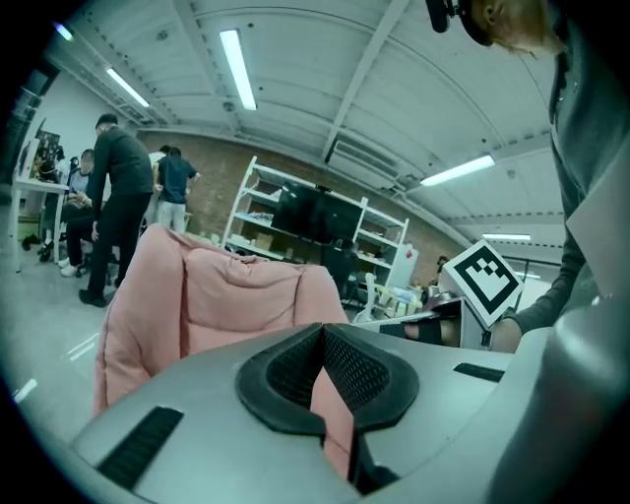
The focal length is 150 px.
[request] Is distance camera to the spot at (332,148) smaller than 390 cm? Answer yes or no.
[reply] yes
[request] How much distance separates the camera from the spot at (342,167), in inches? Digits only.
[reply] 108.0
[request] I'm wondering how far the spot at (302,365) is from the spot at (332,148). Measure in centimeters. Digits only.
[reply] 303.0
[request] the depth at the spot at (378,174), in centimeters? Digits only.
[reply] 251.0
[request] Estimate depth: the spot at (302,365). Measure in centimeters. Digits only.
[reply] 8.5
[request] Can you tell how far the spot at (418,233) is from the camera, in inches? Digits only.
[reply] 138.0
